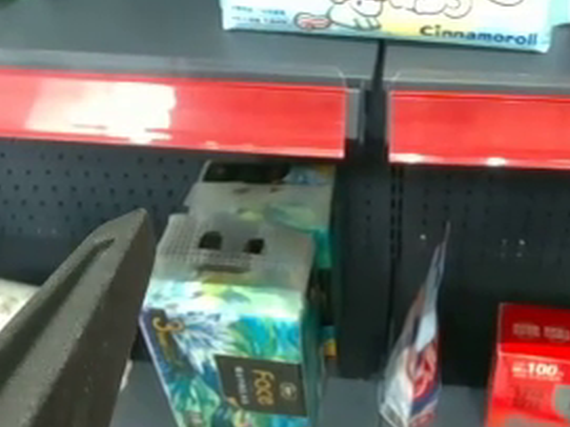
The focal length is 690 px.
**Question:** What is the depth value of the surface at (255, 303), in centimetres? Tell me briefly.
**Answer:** The surface at (255, 303) appears at a camera distance of 55.0 centimetres.

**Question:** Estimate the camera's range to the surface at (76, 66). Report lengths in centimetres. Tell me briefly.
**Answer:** The z-distance from the camera to the surface at (76, 66) is 41.7 centimetres.

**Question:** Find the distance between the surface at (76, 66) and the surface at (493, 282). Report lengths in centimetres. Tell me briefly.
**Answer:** The surface at (76, 66) and the surface at (493, 282) sit about 56.5 centimetres from each other.

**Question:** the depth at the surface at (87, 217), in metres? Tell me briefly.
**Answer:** The distance between the lens and the surface at (87, 217) is 0.886 metres.

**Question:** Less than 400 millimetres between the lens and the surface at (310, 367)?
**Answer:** nope

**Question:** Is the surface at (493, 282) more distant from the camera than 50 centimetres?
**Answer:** yep

